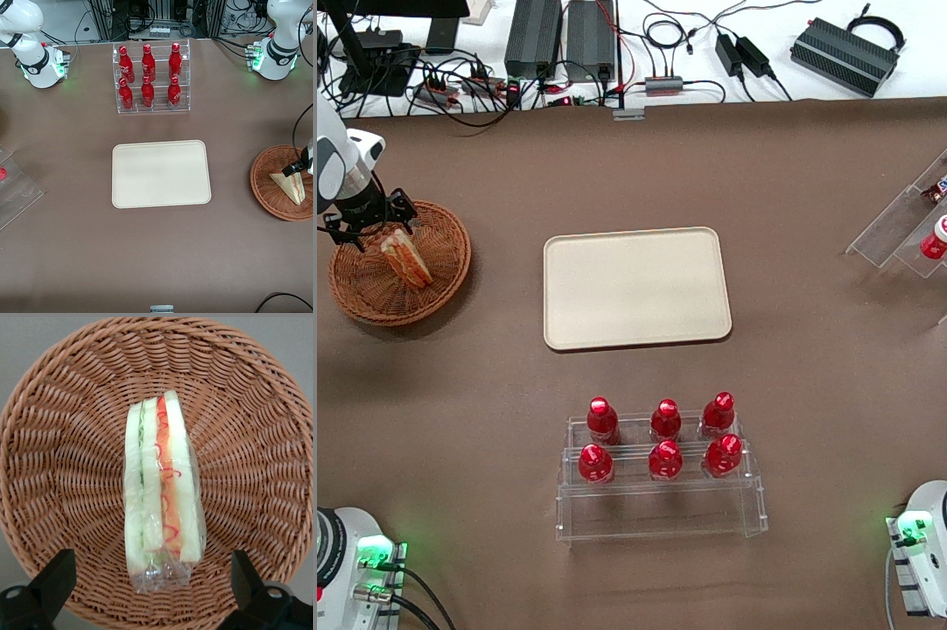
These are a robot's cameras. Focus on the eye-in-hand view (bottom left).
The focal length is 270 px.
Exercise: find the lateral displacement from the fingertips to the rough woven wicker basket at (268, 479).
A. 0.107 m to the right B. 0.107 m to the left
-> A.
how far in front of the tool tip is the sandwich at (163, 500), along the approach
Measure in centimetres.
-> 1.6 cm
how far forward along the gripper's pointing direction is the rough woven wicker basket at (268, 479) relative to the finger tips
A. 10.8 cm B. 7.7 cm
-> A.
